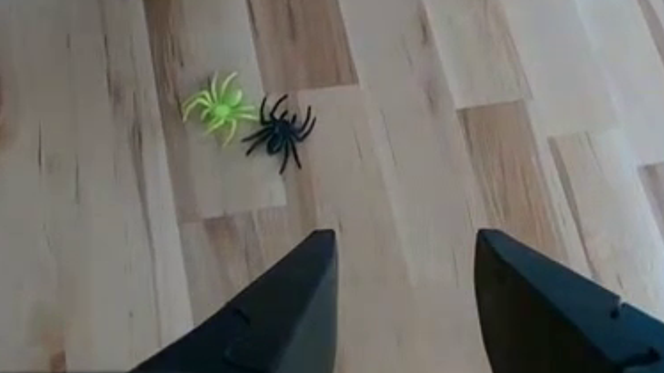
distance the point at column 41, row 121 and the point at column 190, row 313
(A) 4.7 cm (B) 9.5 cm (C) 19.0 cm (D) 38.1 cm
(B)
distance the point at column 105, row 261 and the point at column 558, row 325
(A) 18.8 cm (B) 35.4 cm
(A)
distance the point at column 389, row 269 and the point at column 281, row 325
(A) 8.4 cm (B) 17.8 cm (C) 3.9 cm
(B)
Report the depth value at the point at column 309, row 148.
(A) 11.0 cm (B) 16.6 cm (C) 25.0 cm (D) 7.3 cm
(C)
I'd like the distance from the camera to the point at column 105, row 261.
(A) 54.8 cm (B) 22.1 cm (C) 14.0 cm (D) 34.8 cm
(B)
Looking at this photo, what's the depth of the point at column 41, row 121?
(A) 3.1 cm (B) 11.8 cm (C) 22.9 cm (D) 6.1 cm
(C)
